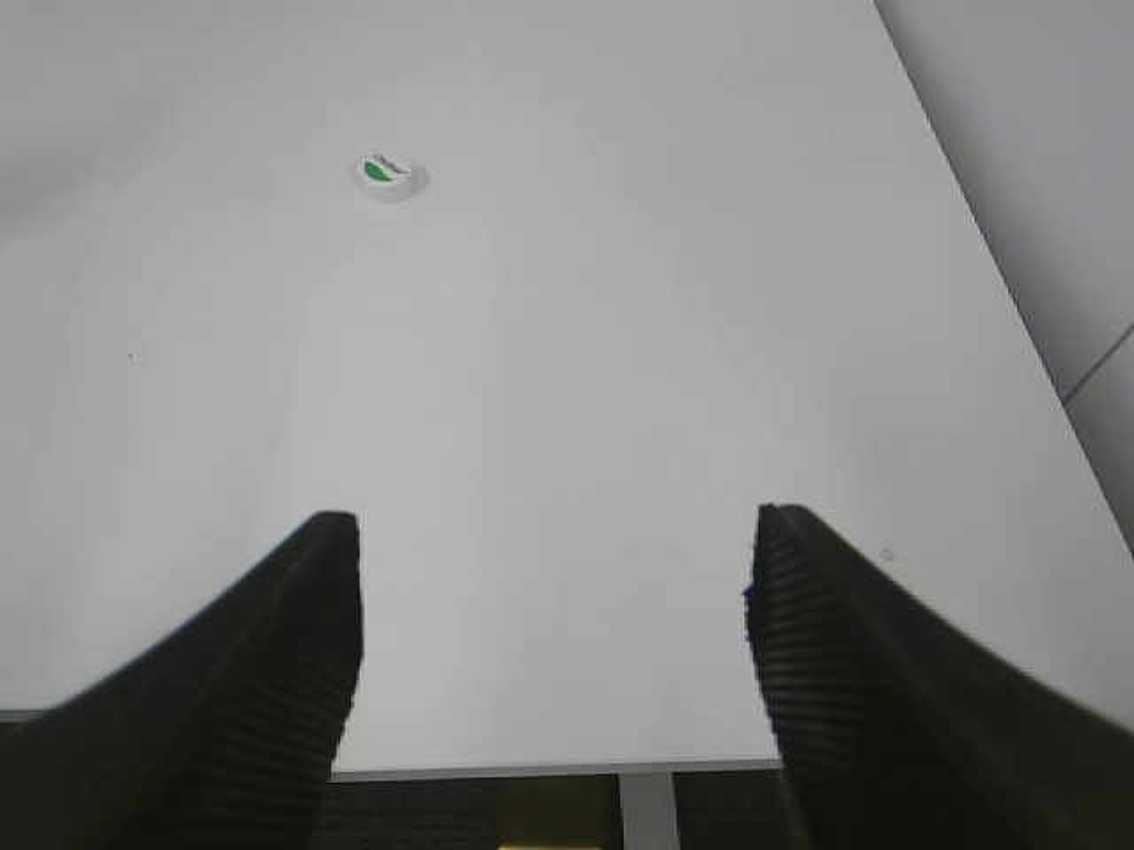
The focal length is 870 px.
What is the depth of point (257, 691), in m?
0.083
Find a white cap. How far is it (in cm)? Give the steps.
Pixel: (383, 176)
Edge pixels: (358, 177), (413, 177)
Apparent size = 413 - 358 = 55 px
Actual size ≈ 3.0 cm
Distance = focal length × actual size / apparent size = 870 × 3.0 / 55 = 47.5 cm
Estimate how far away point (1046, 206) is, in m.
0.500
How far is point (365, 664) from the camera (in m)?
0.345
